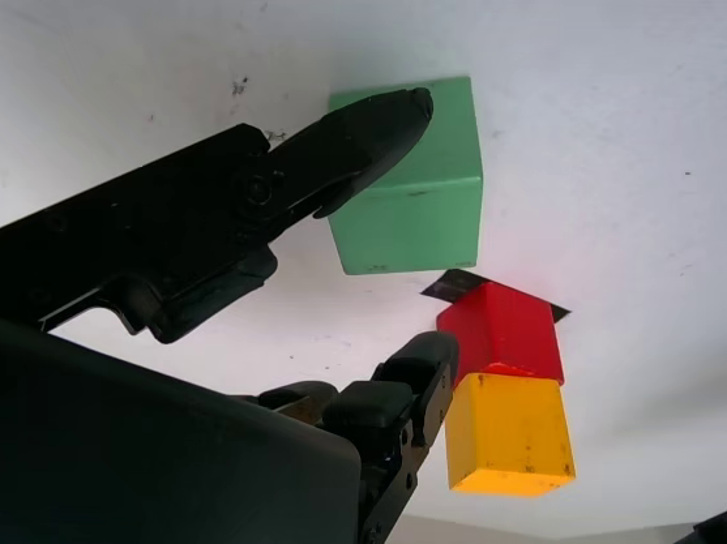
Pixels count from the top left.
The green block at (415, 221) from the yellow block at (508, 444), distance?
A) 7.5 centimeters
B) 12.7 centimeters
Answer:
B
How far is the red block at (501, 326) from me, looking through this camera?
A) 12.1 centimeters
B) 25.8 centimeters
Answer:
B
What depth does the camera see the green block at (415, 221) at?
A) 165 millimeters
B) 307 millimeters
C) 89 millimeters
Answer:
A
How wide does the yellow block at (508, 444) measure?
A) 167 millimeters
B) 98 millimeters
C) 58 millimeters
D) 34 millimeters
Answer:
C
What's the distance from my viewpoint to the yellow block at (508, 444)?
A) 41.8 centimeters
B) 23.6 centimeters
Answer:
B
